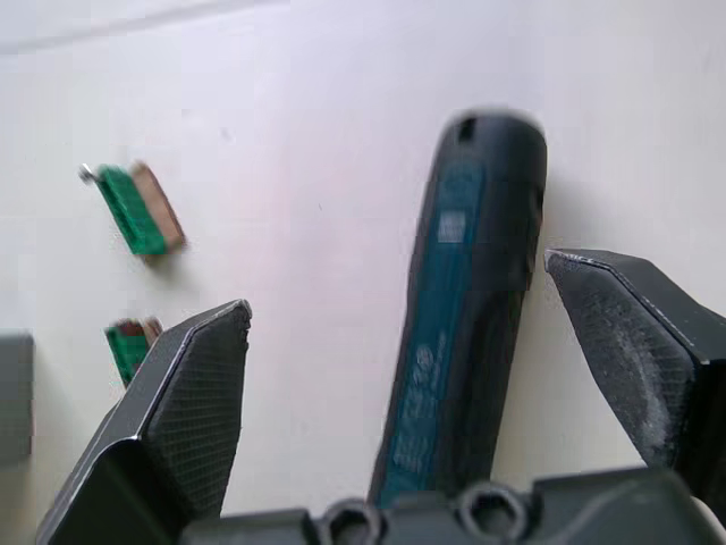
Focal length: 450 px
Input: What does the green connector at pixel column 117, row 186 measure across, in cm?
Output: Approx. 1.4 centimeters.
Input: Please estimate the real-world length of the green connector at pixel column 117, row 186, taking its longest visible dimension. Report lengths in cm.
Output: Approx. 4.3 centimeters.
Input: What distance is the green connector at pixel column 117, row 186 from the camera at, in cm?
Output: Approx. 18.5 centimeters.
